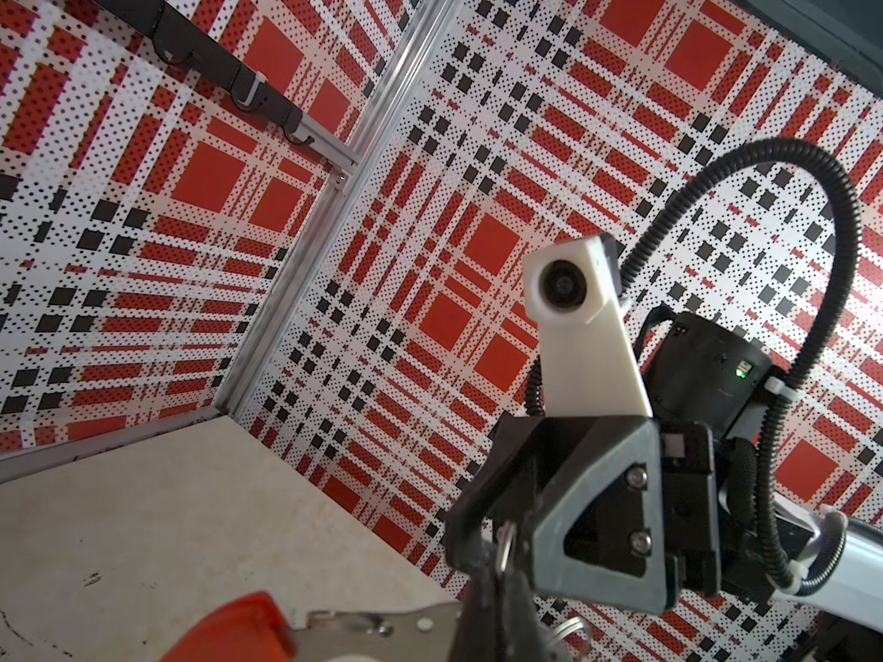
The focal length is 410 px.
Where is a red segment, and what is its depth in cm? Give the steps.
Pixel: (803, 471)
Opposite edges: (786, 457), (823, 484)
Span in the image = √((823 - 786)² + (484 - 457)²) = 46 px
Real span ≈ 6.8 cm
Depth = focal length × real span / span in the image = 410 × 6.8 / 46 = 60.6 cm
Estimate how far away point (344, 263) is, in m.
0.708
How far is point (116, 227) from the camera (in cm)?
43.7
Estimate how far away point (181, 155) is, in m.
0.445
